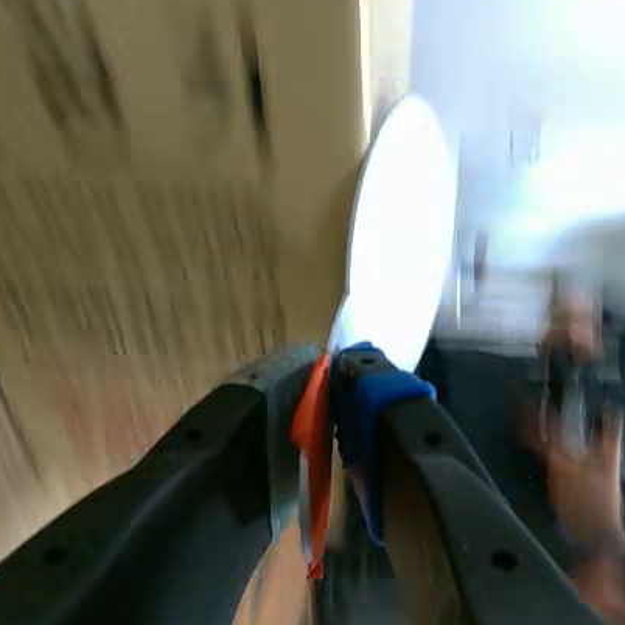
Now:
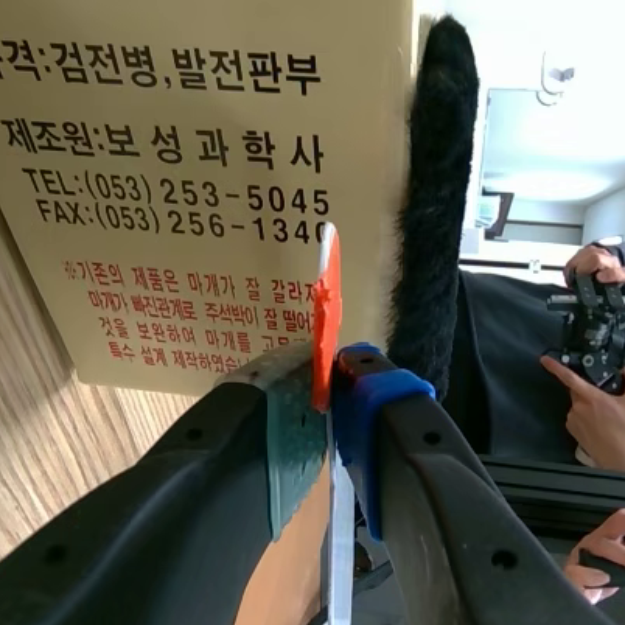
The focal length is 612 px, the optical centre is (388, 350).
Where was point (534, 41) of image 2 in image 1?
[505, 113]
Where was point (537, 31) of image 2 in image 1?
[507, 104]
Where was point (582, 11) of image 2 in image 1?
[549, 86]
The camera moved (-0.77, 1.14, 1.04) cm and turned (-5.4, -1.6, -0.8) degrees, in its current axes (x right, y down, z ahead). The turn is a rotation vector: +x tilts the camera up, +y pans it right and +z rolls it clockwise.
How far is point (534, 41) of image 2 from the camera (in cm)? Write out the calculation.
In image 1: (505, 113)
Lens distortion: small
Corrected for the turn = (505, 113) rotated by (5.4, 1.6, 0.8) degrees = (532, 44)
Shift in y = 44 - 41 = 3 px, too small to triangulate
Depth by eye ≈ 236.4 cm
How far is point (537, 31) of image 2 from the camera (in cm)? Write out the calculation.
In image 1: (507, 104)
Lens distortion: small
Corrected for the turn = (507, 104) rotated by (5.4, 1.6, 0.8) degrees = (535, 34)
Shift in y = 34 - 31 = 3 px, too small to triangulate
Depth by eye ≈ 234.1 cm
